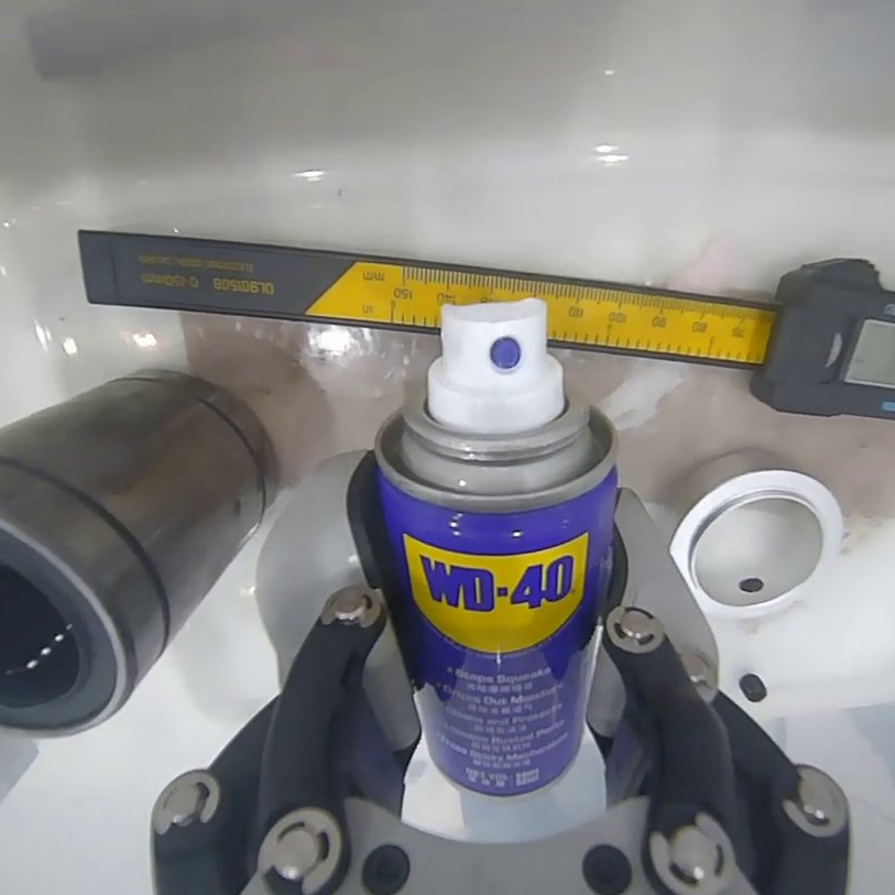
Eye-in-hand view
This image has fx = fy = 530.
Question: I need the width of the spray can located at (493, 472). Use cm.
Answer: 4.2 cm

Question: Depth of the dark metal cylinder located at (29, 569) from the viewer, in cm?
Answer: 7.4 cm

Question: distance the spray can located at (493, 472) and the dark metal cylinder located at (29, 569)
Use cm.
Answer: 7.1 cm

